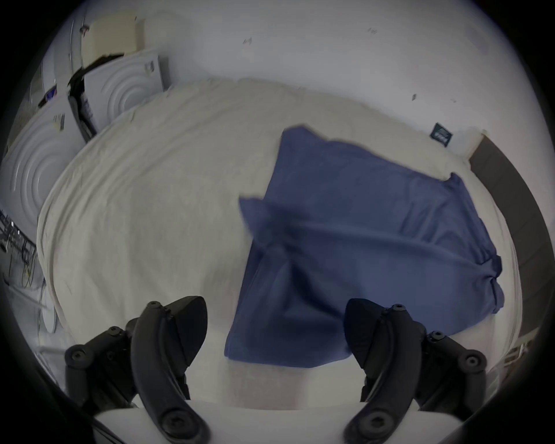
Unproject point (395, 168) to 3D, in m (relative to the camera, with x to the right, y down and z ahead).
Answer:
(0.240, -0.111, 0.268)

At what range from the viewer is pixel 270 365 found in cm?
10.7

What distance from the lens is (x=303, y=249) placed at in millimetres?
159

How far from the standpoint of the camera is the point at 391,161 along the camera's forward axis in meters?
0.282

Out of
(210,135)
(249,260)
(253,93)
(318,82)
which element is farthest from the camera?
(318,82)

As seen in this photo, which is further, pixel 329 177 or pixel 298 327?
pixel 329 177

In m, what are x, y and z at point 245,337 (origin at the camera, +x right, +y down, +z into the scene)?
(-0.026, 0.093, 0.112)

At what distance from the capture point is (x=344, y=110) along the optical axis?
44.1 cm

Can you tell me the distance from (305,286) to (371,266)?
0.080 m

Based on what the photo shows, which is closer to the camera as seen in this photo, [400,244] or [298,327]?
[298,327]

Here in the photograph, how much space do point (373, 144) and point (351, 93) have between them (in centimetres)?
66.5

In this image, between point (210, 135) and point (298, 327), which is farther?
point (210, 135)

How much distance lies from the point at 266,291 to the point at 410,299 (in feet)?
0.559

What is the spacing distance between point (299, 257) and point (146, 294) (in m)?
0.158

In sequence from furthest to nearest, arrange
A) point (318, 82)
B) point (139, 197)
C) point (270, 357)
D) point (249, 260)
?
point (318, 82)
point (139, 197)
point (249, 260)
point (270, 357)

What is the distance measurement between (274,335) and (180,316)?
0.282 feet

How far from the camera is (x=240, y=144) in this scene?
0.247 meters

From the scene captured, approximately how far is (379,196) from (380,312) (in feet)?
0.640

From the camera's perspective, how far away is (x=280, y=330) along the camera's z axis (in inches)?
4.75

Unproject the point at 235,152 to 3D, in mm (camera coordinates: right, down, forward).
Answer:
(-65, -109, 236)

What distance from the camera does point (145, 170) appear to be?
20.5cm

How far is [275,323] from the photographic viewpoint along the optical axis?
12.3cm

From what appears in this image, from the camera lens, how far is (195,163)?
217 millimetres
